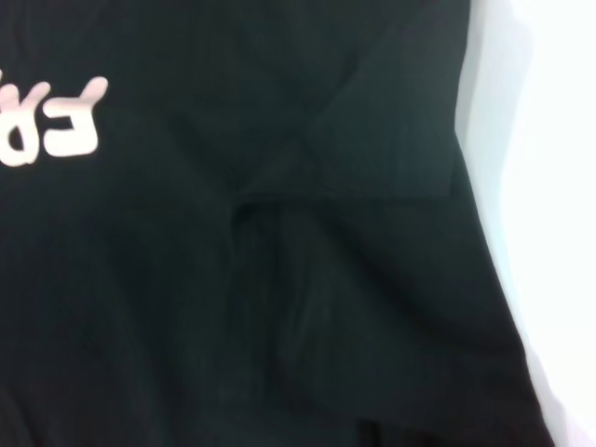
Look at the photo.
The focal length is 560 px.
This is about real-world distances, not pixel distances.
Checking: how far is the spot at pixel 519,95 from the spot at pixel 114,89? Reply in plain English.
The Euclidean distance from the spot at pixel 519,95 to the spot at pixel 114,89 measures 19.6 cm.
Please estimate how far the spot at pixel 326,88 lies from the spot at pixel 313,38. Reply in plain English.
The 3D distance between the spot at pixel 326,88 and the spot at pixel 313,38 comes to 2.7 cm.
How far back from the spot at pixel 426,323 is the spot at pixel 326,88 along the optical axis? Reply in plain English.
The front-to-back separation from the spot at pixel 426,323 back to the spot at pixel 326,88 is 3.5 cm.
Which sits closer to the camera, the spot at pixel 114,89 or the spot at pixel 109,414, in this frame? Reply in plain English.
Between the spot at pixel 114,89 and the spot at pixel 109,414, the one that comes first in depth is the spot at pixel 109,414.
